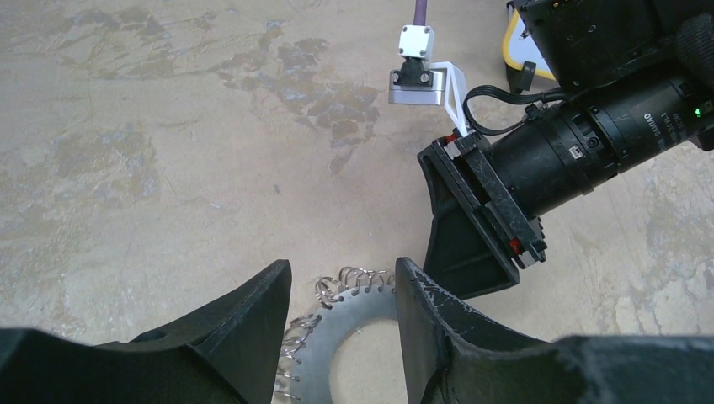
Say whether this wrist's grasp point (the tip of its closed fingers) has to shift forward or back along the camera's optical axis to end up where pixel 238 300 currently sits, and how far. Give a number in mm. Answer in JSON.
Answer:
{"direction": "back", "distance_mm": 53}

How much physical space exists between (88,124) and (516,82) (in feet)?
1.420

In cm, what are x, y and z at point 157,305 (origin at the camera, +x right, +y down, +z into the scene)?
(-15.1, 7.3, 26.4)

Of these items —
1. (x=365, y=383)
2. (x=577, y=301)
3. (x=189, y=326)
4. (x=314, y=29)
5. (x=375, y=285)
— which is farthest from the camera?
(x=314, y=29)

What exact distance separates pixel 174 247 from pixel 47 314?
0.295 feet

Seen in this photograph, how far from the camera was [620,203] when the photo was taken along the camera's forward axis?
389 millimetres

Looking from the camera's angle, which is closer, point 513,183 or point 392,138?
point 513,183

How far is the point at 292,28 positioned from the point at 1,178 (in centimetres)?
29.8

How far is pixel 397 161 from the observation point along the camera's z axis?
1.169 ft

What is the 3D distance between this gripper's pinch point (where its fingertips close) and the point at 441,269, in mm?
122

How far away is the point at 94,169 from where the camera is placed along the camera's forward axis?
296 mm

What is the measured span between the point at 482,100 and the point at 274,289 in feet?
1.221

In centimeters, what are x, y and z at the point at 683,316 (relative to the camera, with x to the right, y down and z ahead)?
(30.9, 10.6, 34.5)

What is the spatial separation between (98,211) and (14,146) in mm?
92

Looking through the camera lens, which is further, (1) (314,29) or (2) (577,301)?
(1) (314,29)

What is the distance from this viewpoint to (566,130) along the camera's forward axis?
7.94 inches

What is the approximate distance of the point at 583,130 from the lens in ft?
0.653

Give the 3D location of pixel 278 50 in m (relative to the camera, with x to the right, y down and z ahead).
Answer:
(-0.090, -0.166, 0.387)

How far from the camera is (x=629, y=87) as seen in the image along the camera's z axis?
18.8cm

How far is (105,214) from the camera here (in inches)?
11.17

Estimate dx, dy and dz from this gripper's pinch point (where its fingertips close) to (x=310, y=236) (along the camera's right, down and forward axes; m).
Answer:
(-0.036, 0.002, 0.159)

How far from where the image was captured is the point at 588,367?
31 millimetres

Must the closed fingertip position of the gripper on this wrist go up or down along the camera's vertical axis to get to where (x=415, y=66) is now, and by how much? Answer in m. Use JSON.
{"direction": "up", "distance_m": 0.113}

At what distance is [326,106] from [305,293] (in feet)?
0.618

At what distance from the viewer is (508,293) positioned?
32.0 cm

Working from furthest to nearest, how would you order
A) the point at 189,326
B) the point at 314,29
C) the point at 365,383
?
1. the point at 314,29
2. the point at 365,383
3. the point at 189,326
